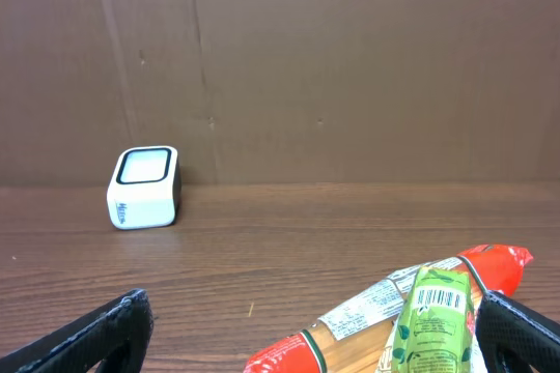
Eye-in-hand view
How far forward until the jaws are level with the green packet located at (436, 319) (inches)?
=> 3.7 in
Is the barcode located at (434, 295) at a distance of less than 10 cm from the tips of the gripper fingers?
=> nope
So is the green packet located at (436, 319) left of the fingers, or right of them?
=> right
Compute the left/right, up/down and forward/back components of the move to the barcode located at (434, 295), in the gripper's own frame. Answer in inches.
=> right by 3.4 in, down by 4.0 in, forward by 4.5 in
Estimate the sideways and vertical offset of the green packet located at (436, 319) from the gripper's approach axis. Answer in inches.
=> right by 3.2 in, down by 4.0 in
